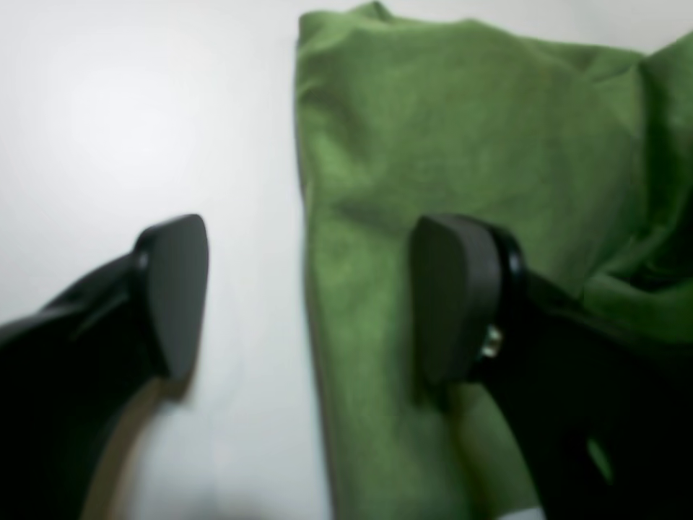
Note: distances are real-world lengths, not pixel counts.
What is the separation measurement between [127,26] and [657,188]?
18.6 cm

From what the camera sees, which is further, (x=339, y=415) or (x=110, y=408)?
(x=339, y=415)

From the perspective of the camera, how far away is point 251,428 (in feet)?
0.374

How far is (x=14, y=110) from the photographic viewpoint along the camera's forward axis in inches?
3.86

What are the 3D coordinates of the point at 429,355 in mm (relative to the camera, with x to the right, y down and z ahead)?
(20, 23, 97)

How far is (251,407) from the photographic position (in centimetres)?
11.5

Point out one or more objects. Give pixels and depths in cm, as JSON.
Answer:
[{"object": "t-shirt", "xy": [458, 130], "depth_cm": 13.0}]

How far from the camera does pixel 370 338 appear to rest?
0.109 m

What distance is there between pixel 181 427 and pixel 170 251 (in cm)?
5.5

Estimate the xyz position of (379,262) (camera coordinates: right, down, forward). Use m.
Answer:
(0.009, 0.001, 0.114)

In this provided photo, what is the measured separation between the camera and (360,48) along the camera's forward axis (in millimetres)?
123

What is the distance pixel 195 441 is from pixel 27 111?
0.335 feet

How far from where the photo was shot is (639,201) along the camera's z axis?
150mm

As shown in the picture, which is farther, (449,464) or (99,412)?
(449,464)

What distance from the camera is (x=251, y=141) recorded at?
0.123 metres

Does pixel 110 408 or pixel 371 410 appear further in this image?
pixel 371 410

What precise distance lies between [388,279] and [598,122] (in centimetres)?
9.6

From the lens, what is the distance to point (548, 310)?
2.83 inches
